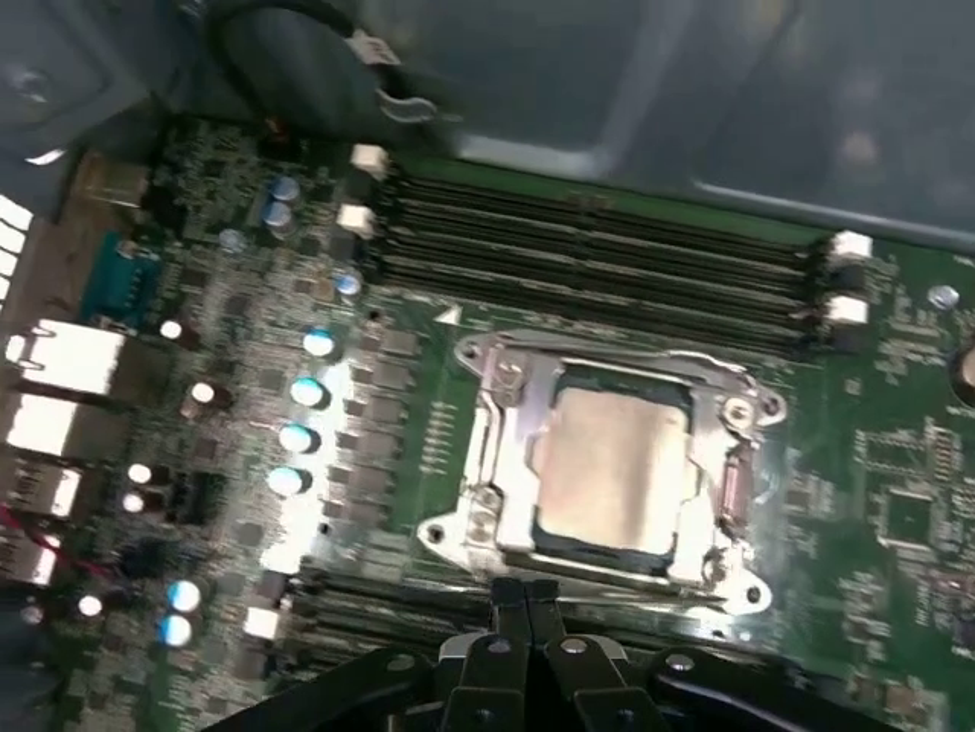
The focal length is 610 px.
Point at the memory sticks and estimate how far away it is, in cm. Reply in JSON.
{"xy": [610, 246], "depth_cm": 19.2}
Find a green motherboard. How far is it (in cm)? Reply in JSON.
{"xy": [230, 275], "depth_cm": 19.1}
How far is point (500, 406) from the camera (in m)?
0.180
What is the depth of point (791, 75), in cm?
14.0
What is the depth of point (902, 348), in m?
0.190
